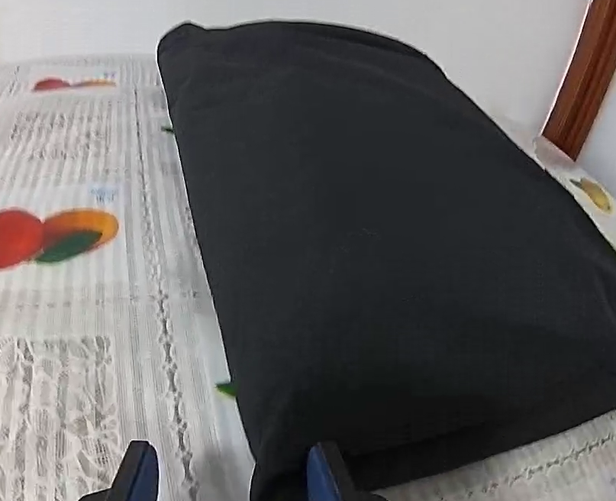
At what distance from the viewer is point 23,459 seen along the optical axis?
130 millimetres

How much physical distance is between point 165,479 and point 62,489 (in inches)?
1.43

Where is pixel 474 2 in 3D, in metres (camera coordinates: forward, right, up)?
(0.566, 0.241, 0.352)

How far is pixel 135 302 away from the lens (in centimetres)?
20.3

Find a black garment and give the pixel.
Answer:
(393,263)

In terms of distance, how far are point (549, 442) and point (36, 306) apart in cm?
25.3

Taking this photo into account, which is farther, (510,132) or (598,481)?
(510,132)

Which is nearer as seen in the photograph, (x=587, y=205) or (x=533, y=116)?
(x=587, y=205)

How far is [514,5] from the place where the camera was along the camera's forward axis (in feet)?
1.901

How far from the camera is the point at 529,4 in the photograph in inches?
22.97

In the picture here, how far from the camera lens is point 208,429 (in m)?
0.161

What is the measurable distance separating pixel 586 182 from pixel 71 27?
2.156ft

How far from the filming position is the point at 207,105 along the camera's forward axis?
264mm

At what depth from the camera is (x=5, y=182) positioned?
10.13 inches

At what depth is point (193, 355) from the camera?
0.186 m

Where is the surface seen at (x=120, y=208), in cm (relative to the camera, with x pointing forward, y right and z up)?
(25.7, -10.7, 2.7)

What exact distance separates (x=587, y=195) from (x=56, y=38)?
64.1 cm

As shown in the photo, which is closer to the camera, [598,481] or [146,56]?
[598,481]
